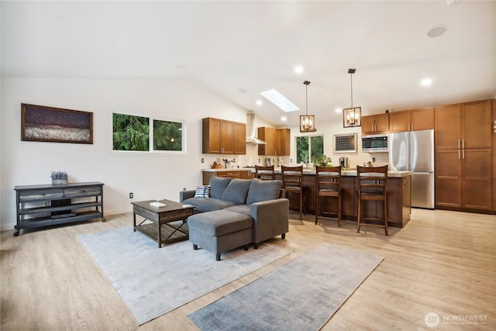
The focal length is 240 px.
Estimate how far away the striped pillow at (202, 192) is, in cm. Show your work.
Opposite edges: (195, 191), (210, 191)
Actual size ≈ 28.8 cm
Size in pixels = 210 - 195 = 15 px
Depth = focal length · actual size / size in pixels = 240 · 28.8 / 15 = 460.8 cm
